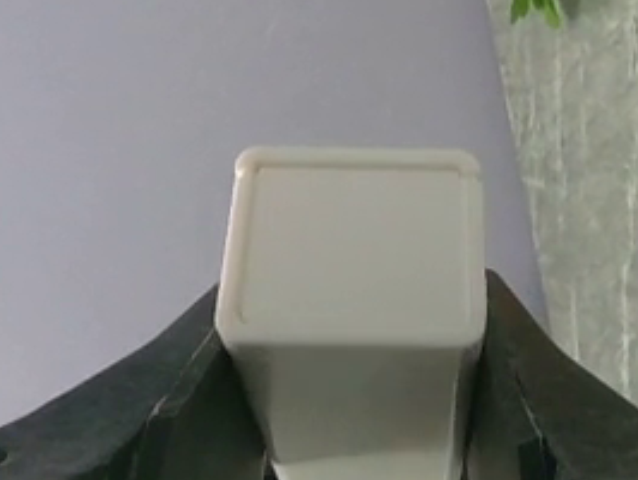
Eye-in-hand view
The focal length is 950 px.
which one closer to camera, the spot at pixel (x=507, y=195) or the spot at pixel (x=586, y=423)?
That's the spot at pixel (x=586, y=423).
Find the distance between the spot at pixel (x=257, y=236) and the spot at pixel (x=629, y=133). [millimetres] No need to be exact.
roughly 525 mm
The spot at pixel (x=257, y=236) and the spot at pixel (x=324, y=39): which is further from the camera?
The spot at pixel (x=324, y=39) is farther.
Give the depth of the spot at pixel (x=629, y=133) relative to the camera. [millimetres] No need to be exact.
Depth: 589 mm.
